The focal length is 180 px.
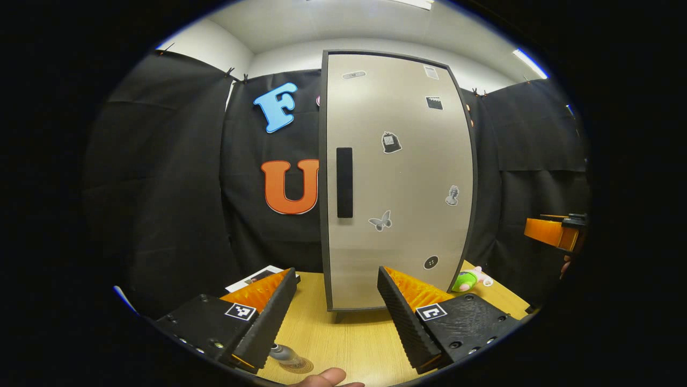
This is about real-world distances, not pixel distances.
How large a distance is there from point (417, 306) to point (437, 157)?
12.84 inches

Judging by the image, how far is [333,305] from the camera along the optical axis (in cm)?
36.6

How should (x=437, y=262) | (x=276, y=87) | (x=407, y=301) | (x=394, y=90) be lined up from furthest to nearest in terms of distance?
(x=276, y=87), (x=437, y=262), (x=394, y=90), (x=407, y=301)

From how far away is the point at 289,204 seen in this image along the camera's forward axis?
30.53 inches

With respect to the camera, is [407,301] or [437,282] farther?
[437,282]

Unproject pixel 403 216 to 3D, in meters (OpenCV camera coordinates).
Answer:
(0.126, 0.046, 0.325)

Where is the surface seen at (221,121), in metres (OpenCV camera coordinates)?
(-0.626, -0.450, 0.659)

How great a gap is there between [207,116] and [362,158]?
2.781 ft

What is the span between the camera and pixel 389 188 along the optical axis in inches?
12.57

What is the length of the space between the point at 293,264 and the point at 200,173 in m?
0.693

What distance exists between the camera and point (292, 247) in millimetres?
786

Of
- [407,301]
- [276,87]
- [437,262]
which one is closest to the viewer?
[407,301]

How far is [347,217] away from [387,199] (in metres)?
0.086

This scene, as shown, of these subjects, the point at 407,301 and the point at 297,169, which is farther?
the point at 297,169

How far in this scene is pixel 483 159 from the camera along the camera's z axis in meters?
0.770

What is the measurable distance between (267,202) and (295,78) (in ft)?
2.687

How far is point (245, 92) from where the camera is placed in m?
0.731

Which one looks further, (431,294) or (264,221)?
(264,221)

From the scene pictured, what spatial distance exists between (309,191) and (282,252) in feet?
1.251

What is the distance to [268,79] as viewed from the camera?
738mm

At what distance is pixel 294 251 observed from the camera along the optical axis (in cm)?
78.8

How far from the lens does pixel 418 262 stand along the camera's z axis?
13.26 inches

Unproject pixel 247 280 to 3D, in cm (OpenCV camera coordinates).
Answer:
(-34.3, 35.3, 49.7)
